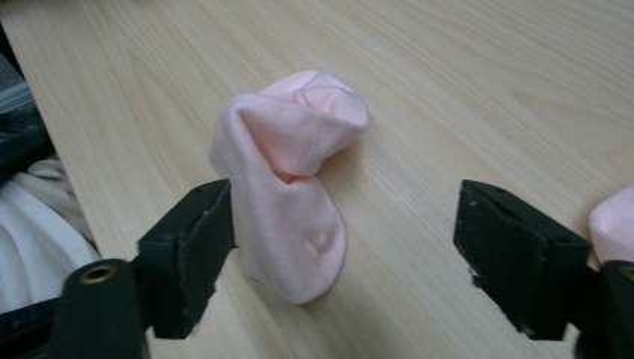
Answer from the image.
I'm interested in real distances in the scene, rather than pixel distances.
The vector from point (379, 325) to point (434, 244) has a length of forty-six millimetres.
In camera coordinates, point (434, 244) has a depth of one hundred fifty-six millimetres.
In this image, point (87, 235) is behind point (379, 325) by roughly sixty-four millimetres.
Between point (127, 17) and point (175, 190), the nearer to the camera turns out to be point (175, 190).
